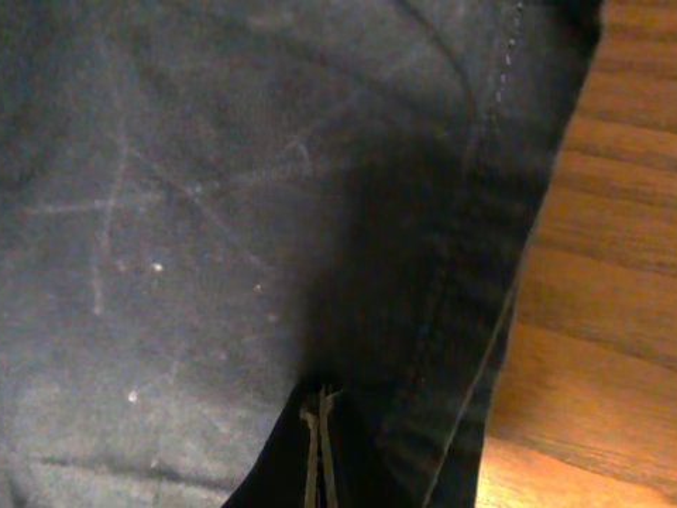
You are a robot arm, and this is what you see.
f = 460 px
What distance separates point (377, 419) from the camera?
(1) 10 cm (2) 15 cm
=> 1
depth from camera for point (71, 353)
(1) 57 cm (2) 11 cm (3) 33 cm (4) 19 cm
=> 2
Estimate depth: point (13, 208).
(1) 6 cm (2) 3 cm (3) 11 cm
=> 3
